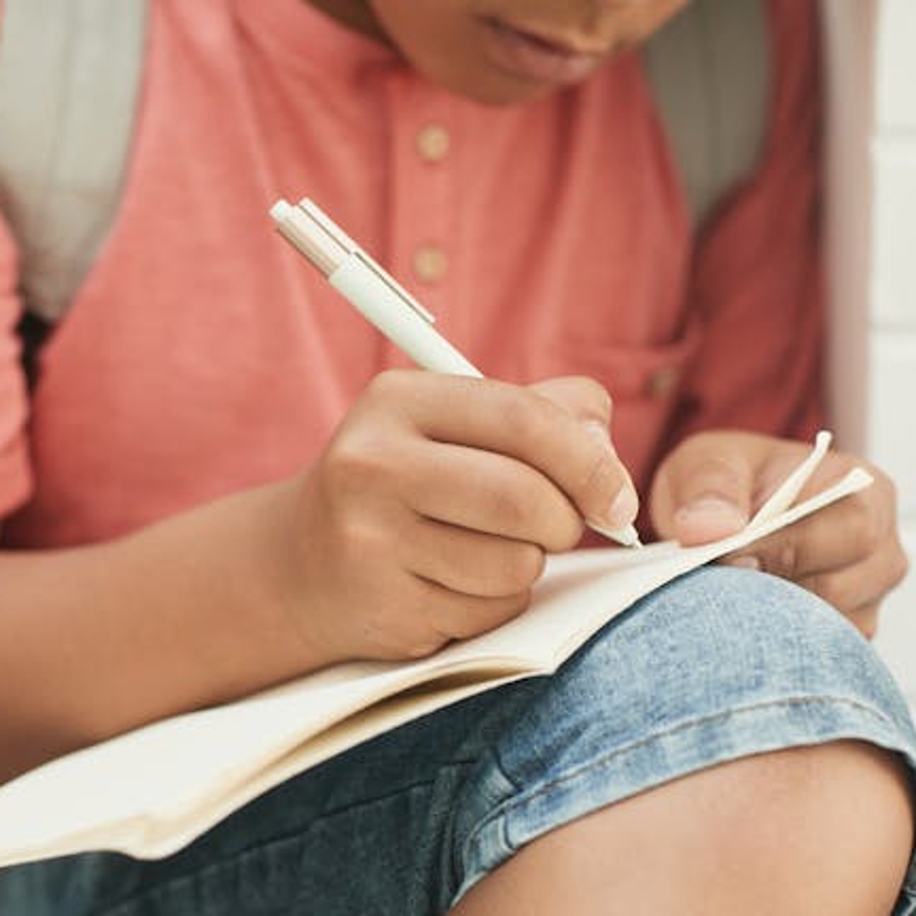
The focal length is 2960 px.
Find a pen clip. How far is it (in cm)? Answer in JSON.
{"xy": [361, 255], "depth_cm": 83.9}
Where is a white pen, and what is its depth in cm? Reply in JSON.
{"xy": [382, 302], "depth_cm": 84.2}
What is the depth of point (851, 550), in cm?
94.8
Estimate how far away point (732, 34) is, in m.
1.091
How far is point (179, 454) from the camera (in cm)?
105.0
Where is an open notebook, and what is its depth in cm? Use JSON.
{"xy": [287, 721], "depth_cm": 78.6}
